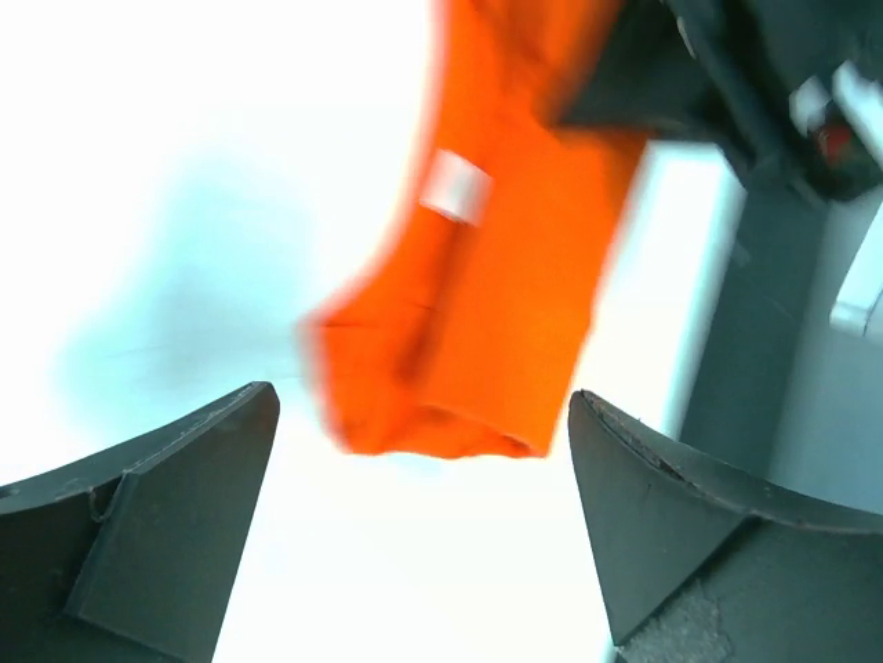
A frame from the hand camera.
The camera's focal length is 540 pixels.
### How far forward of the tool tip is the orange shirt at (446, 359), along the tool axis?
2.5 in or so.

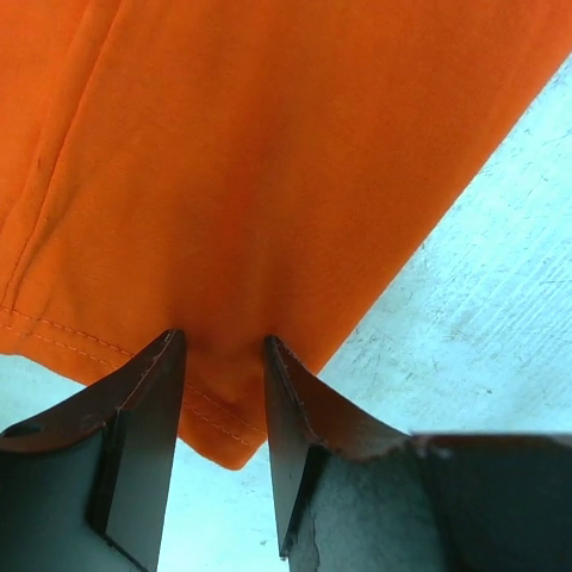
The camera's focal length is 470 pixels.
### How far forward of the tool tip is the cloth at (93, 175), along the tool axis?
1.1 in or so.

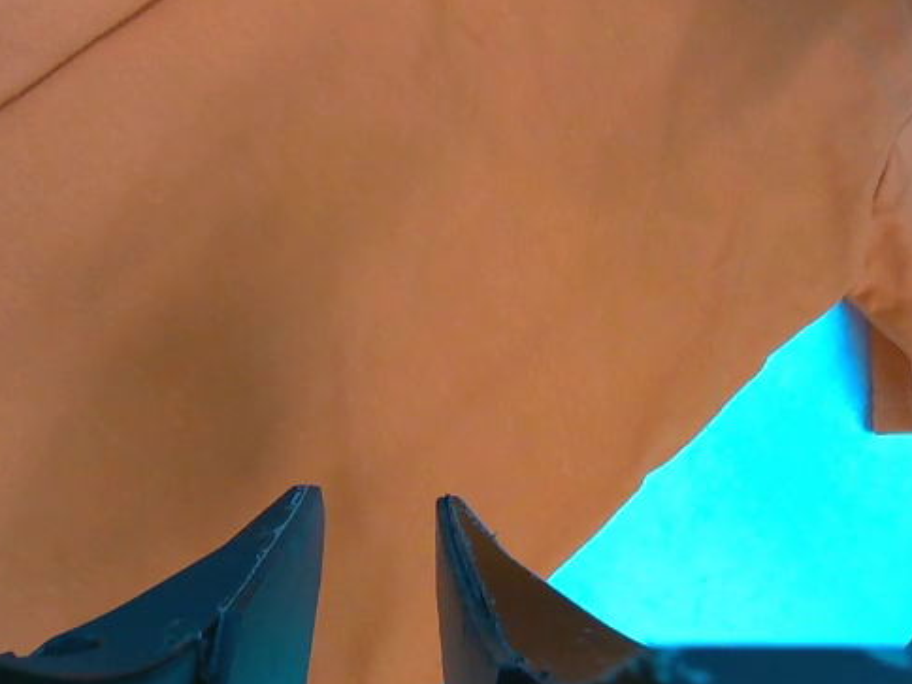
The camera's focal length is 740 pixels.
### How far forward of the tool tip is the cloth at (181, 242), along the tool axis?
3.0 in or so.

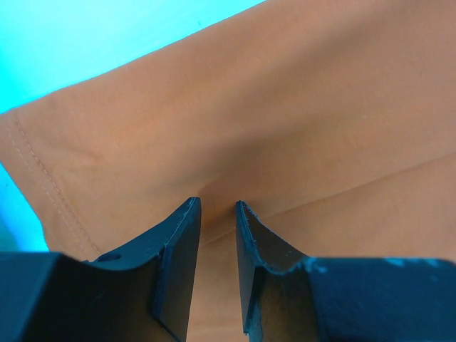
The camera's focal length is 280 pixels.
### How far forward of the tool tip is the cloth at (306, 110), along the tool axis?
1.4 in or so.

